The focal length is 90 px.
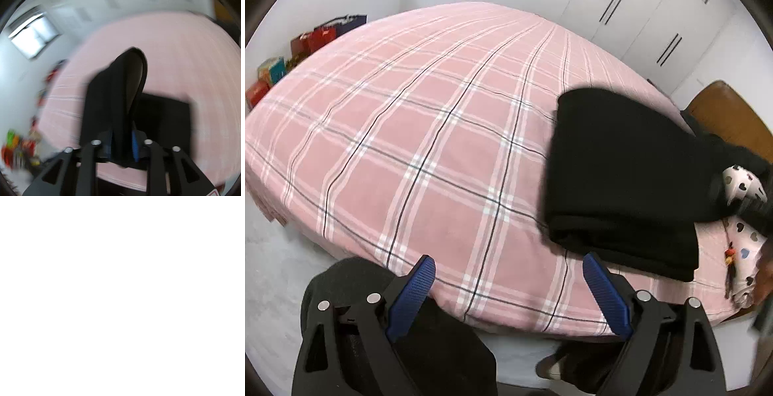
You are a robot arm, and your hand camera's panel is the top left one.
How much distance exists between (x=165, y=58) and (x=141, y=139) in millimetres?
272

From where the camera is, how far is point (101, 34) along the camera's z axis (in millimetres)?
476

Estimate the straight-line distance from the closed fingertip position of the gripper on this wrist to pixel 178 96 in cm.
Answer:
16.1

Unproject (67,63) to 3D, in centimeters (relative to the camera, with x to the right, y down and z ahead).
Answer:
(-30.5, -21.7, 44.9)

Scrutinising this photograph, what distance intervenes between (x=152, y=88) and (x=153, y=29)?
35.6 cm

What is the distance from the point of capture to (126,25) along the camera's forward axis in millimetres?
439

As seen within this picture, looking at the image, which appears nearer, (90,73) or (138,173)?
(138,173)

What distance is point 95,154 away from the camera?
0.066 m

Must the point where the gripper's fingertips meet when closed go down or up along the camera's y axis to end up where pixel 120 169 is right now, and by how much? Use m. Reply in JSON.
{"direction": "down", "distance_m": 0.120}

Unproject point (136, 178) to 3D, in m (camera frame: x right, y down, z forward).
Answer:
(0.036, 0.170, 0.150)

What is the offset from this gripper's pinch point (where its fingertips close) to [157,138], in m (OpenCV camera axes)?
(0.069, 0.036, 0.029)

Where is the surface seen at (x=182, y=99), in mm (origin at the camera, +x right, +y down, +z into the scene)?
(151, -2, 187)

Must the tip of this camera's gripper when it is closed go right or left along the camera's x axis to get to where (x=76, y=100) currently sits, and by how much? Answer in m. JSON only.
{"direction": "left", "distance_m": 0.151}

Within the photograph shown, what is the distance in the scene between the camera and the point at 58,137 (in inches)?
10.18

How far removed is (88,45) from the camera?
455 mm

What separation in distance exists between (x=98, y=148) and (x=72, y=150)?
2.4 centimetres

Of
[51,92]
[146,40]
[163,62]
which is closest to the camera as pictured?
[163,62]

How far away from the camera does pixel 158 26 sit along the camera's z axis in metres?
0.347

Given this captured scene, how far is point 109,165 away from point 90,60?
0.388m

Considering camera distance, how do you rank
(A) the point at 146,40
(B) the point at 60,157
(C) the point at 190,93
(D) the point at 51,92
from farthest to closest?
(D) the point at 51,92 → (A) the point at 146,40 → (C) the point at 190,93 → (B) the point at 60,157

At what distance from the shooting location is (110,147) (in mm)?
76

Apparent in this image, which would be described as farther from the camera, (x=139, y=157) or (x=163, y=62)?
(x=163, y=62)

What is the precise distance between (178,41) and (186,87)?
0.228m

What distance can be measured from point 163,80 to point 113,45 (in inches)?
10.56

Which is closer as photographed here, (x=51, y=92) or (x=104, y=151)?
(x=104, y=151)

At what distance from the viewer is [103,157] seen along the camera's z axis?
0.211 ft

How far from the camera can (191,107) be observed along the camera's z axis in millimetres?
173
